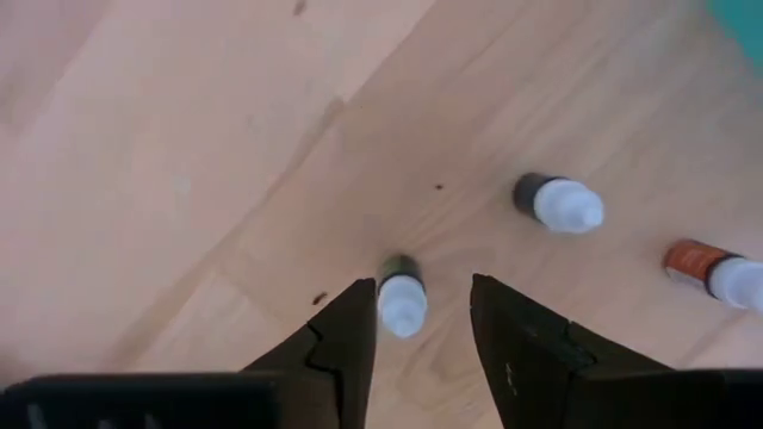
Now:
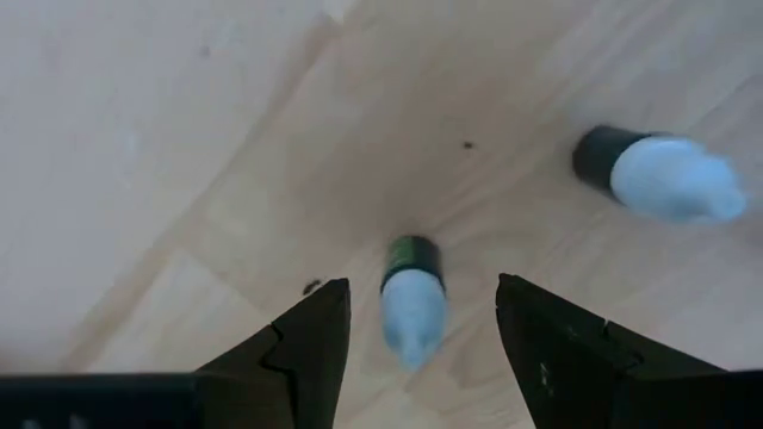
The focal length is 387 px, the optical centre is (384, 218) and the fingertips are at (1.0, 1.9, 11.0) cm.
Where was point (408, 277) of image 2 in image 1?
[398, 284]
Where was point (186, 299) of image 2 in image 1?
[214, 313]
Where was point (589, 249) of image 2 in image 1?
[530, 261]
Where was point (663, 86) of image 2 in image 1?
[567, 148]
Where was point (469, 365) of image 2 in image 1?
[445, 362]
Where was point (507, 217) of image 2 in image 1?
[469, 238]
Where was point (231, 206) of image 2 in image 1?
[258, 237]
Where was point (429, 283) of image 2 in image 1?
[415, 289]
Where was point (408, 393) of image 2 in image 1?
[397, 391]
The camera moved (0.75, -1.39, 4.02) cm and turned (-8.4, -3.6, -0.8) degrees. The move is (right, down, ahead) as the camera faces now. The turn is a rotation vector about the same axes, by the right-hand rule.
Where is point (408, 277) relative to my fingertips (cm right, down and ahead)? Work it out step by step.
Same point in image 1: (398, 284)
Lens distortion: small
With the camera's turn undone = (398, 284) rotated by (8.4, 3.6, 0.8) degrees = (422, 227)
Shift in y = 227 − 277 = -50 px
Pixels from centre = 227 − 218 = 9 px
Depth = (focal length × move down − pixels from centre × move ahead) ÷ shift = (387 × (-1.39) − 9 × 4.02) ÷ (-50) = (-537.93 − 36.18) ÷ (-50) = -574.11 ÷ (-50) = 11.5 cm
Right of the camera = (x − centre x) × depth ÷ focal length = (408 − 384) × 11.5 ÷ 387 = 0.7 cm
Down from the camera = (y − centre y) × depth ÷ focal length = (277 − 218) × 11.5 ÷ 387 = 1.8 cm
From the fingertips = (right, down, depth) − fingertips = (0.7, 1.8, 11.5) − (1.0, 1.9, 11.0) = (-0.3, -0.1, 0.5) cm
Is that point where the fingertips would close? maybe
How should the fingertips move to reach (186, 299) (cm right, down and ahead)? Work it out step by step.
Same point in image 1: (214, 313)
Lens distortion: small
With the camera's turn undone = (214, 313) rotated by (8.4, 3.6, 0.8) degrees = (245, 251)
Shift in x = 245 − 186 = 59 px
Pixels from centre = 245 − 384 = -139 px
Depth = (focal length × move right − pixels from centre × move ahead) ÷ shift = (387 × 0.75 − (-139) × 4.02) ÷ 59 = (290.25 − (-558.78)) ÷ 59 = 849.03 ÷ 59 = 14.4 cm
Right of the camera = (x − centre x) × depth ÷ focal length = (186 − 384) × 14.4 ÷ 387 = -7.4 cm
Down from the camera = (y − centre y) × depth ÷ focal length = (299 − 218) × 14.4 ÷ 387 = 3.0 cm
From the fingertips = (right, down, depth) − fingertips = (-7.4, 3.0, 14.4) − (1.0, 1.9, 11.0) = (-8.4, 1.1, 3.4) cm
Is that point where the fingertips would close? no
